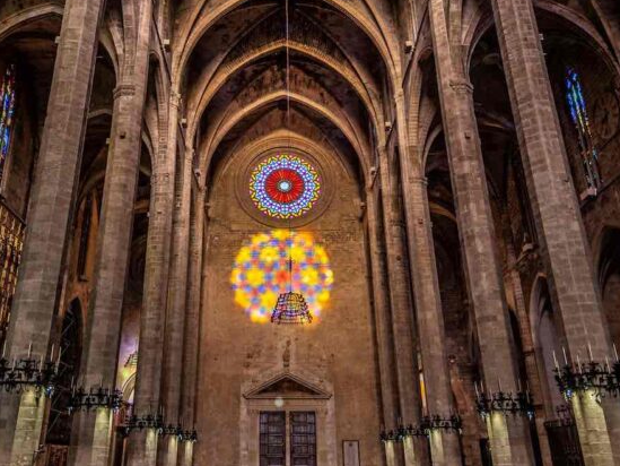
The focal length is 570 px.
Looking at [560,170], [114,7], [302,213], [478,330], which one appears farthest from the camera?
[302,213]

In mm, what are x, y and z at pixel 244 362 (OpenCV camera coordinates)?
(-3401, 6519, 28883)

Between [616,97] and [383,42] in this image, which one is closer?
[616,97]

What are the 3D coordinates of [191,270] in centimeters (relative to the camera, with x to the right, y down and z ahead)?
(-567, 176, 2669)

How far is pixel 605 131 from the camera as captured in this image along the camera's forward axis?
776 inches

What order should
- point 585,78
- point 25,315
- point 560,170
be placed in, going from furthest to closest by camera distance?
point 585,78, point 560,170, point 25,315

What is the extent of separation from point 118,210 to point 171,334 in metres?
9.57

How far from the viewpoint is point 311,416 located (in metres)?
28.3

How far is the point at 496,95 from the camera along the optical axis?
24518 mm

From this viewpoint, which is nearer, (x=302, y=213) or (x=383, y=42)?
(x=383, y=42)

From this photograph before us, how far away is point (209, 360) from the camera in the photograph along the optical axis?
28632mm

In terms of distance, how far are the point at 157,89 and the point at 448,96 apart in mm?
11498

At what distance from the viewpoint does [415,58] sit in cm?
2237

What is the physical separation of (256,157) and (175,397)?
15496 millimetres

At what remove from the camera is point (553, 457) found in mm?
16632

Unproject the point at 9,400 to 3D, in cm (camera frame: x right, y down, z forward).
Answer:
(-516, 286, 952)

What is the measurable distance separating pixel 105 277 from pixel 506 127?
1814 centimetres

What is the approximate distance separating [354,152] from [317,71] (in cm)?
517

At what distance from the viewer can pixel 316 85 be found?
102 feet

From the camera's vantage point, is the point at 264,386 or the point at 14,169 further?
the point at 264,386

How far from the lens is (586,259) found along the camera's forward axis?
36.8 ft

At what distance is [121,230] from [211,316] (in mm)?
15668

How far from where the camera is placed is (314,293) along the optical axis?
1196 inches
